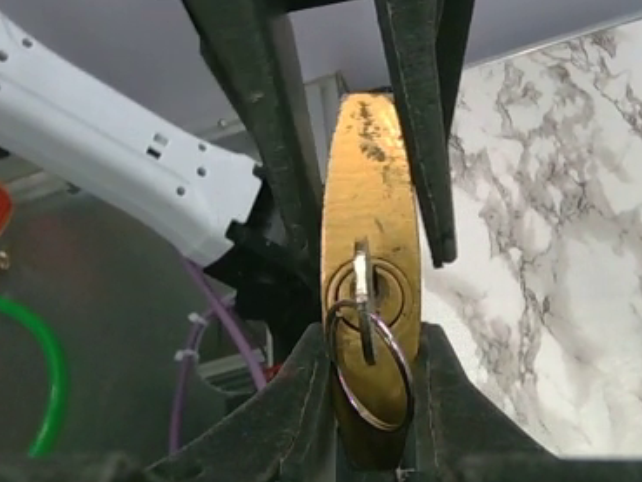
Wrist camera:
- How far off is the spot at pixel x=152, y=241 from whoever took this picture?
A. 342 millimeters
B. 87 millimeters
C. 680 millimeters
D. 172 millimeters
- C
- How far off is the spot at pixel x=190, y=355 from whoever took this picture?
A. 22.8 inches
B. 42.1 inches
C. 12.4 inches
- A
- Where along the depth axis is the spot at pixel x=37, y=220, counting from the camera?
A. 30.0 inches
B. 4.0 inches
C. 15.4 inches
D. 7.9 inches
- A
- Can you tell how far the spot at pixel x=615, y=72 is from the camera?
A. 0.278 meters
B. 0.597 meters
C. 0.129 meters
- B
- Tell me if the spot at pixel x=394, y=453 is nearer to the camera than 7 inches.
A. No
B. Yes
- B
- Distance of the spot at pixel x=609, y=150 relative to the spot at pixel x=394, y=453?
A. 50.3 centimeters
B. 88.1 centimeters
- A
